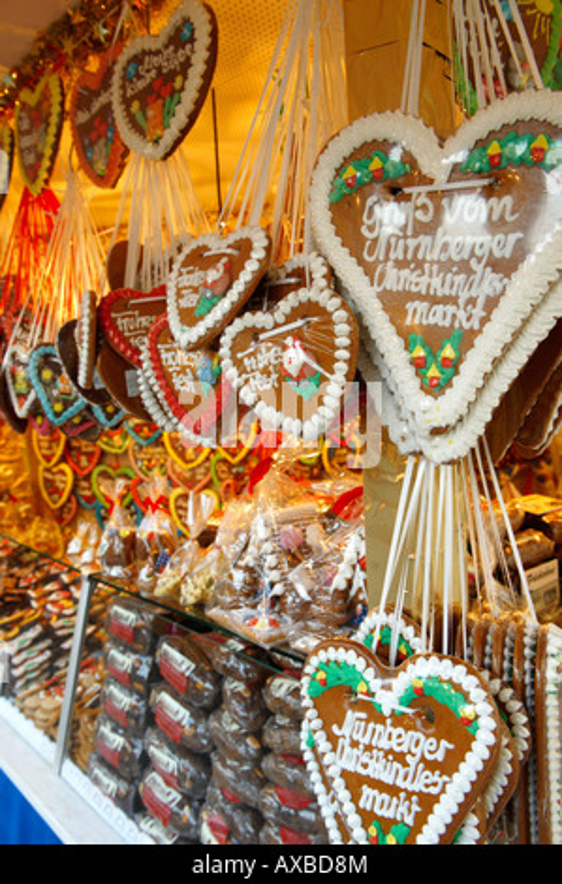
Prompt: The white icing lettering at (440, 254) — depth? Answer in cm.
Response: 87.5 centimetres

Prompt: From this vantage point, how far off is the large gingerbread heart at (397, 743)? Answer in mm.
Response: 912 millimetres

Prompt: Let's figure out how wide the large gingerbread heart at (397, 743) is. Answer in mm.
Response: 205 millimetres

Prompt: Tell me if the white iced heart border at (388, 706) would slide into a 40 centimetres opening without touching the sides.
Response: yep

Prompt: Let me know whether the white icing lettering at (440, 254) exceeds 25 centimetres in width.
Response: nope

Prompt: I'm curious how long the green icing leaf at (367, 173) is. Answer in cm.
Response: 7.7 centimetres

